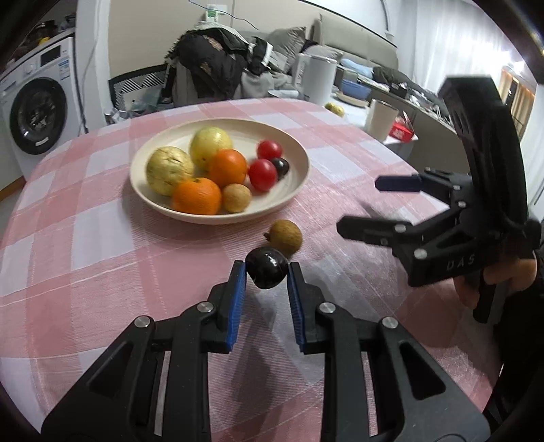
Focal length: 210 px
quick one: x, y, z of the dark plum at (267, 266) from the camera in centimetres? axes x right, y down, z forward.
(0.1, 3.0, 12.0)

